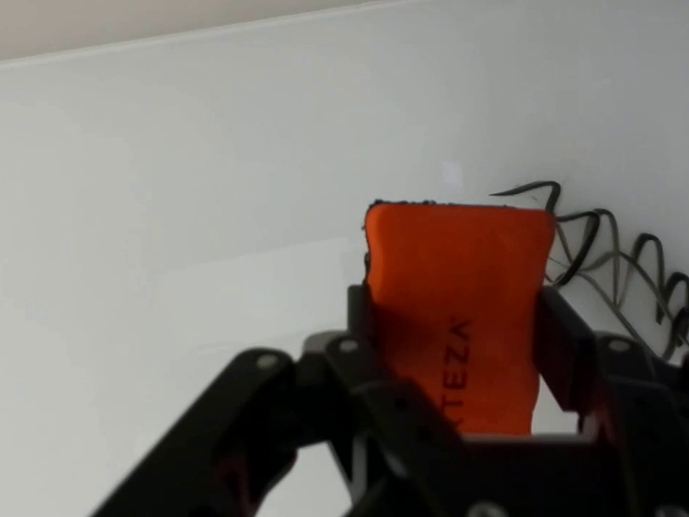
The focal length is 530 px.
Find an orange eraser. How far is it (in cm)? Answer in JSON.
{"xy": [455, 271], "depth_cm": 15.0}
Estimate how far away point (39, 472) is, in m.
0.285
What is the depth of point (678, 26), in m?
0.319
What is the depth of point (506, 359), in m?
0.153
